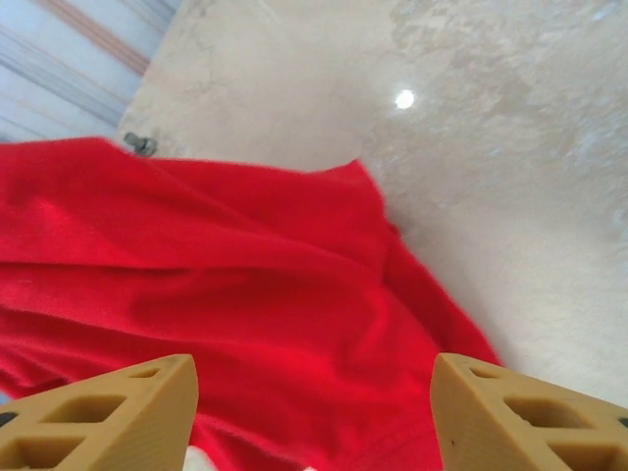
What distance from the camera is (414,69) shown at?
341 mm

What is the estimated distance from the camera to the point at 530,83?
279mm

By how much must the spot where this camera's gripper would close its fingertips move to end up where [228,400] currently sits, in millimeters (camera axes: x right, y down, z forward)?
(-43, 51, 101)

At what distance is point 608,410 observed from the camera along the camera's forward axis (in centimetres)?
6.5

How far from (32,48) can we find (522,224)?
2.341ft

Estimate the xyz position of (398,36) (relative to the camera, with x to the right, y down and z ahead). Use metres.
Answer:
(0.082, -0.185, 0.362)

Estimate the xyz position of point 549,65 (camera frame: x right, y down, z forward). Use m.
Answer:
(0.171, -0.120, 0.275)

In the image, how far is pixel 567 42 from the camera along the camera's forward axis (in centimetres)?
27.3

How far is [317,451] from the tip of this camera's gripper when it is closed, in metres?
0.148

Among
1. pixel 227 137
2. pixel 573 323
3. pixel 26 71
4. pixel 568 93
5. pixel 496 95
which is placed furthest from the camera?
pixel 26 71

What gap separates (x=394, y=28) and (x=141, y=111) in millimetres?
431

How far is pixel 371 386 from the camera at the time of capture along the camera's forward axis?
214 millimetres

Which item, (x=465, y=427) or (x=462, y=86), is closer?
(x=465, y=427)

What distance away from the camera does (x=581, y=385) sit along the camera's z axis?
21.2cm

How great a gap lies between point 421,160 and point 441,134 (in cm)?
2.5

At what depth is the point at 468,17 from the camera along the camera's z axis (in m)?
0.325

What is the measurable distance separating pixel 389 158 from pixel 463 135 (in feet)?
0.201

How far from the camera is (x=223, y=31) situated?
1.799 ft

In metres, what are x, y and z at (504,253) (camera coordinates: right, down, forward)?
(0.128, 0.014, 0.254)

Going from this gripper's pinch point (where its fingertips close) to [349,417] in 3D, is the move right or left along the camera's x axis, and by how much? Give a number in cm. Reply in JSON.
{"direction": "right", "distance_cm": 2.1}

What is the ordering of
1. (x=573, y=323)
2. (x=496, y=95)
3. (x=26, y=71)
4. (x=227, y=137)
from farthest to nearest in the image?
(x=26, y=71)
(x=227, y=137)
(x=496, y=95)
(x=573, y=323)

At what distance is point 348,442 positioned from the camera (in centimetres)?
21.7

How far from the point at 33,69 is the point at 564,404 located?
76.6 centimetres

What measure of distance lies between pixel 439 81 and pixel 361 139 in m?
0.080

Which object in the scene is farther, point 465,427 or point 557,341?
point 557,341

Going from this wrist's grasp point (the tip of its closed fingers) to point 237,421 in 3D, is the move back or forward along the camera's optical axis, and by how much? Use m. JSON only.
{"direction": "forward", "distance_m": 0.105}

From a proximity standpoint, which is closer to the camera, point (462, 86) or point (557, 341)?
point (557, 341)
